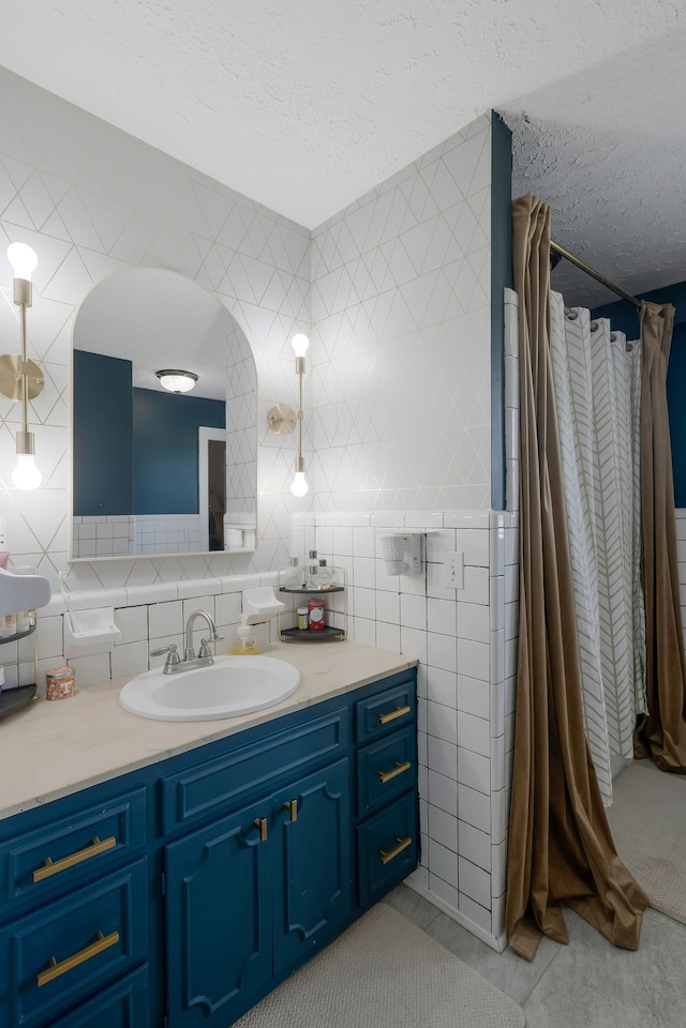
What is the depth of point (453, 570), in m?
1.61
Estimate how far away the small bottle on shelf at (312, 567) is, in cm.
208.6
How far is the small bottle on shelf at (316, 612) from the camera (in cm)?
207.2
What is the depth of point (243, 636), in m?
1.82
